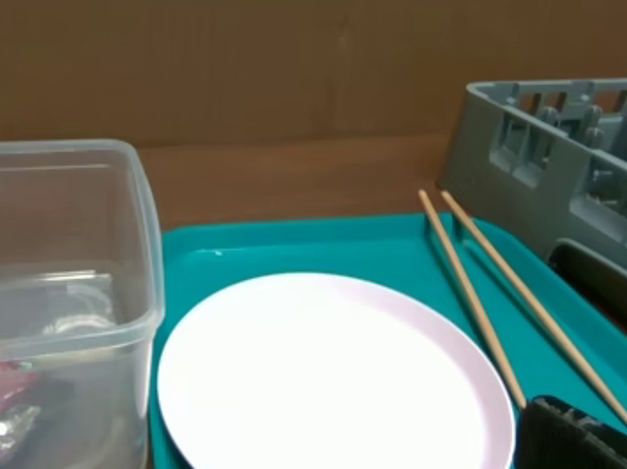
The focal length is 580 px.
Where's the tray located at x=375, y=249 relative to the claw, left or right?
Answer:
right
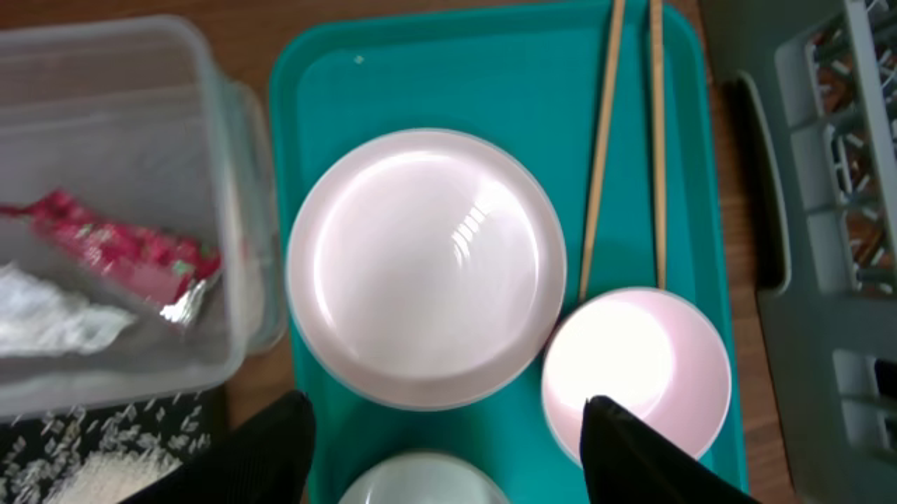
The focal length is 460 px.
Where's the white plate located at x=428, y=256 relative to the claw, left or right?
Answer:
left
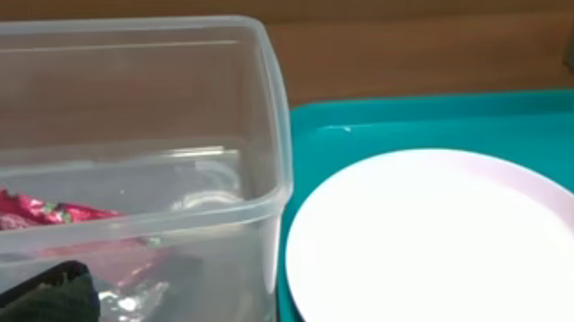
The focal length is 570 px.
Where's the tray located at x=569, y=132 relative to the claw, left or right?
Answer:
right
